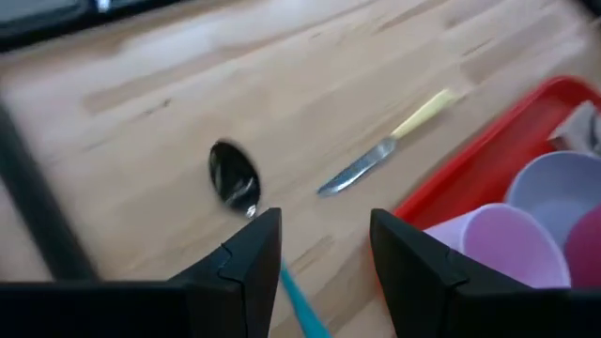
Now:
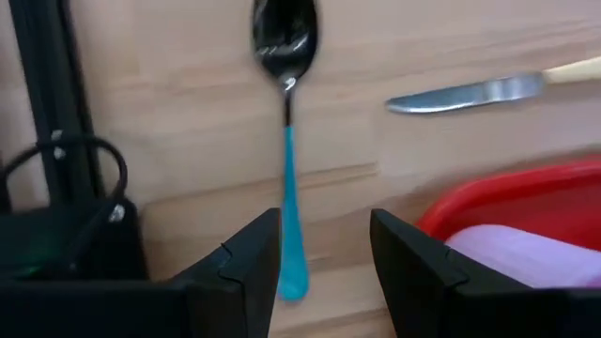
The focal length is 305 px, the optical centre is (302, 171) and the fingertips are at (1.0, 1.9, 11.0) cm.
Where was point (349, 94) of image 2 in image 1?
[292, 199]
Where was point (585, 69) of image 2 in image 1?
[409, 124]
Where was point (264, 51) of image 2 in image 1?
[229, 198]
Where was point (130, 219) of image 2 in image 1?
out of view
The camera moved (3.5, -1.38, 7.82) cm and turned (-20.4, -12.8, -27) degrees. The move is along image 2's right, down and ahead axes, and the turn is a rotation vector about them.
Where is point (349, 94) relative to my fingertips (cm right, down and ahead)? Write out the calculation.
Same point in image 1: (292, 199)
Lens distortion: small
With the camera's turn undone = (292, 199) rotated by (20.4, 12.8, 27) degrees = (374, 100)
Parallax in x = 374 - 349 = 25 px
Pixels from centre = 374 - 302 = 72 px
Depth = (focal length * move right - pixels from centre * move ahead) / parallax = (305 * 3.5 - 72 * 7.82) / 25 = (1067.5 - 563.04) / 25 = 504.46 / 25 = 20.2 cm
Right of the camera = (x - centre x) * depth / focal length = (349 - 302) * 20.2 / 305 = 3.1 cm
Down from the camera = (y - centre y) * depth / focal length = (94 - 171) * 20.2 / 305 = -5.1 cm
Offset = (right, down, depth) - fingertips = (3.1, -5.1, 20.2) - (1.0, 1.9, 11.0) = (2.1, -7.0, 9.2) cm
Between the fingers? no
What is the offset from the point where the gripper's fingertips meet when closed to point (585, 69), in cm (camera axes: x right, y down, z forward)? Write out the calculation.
Same point in image 1: (409, 124)
Lens distortion: small, but there's too little parallax to triangulate reliably
Estimated depth ~ 20.6 cm
Right of the camera ~ 19.4 cm
Down from the camera ~ -7.0 cm
Offset = (right, down, depth) - fingertips = (19.4, -7.0, 20.6) - (1.0, 1.9, 11.0) = (18.4, -8.9, 9.6) cm
Between the fingers? no
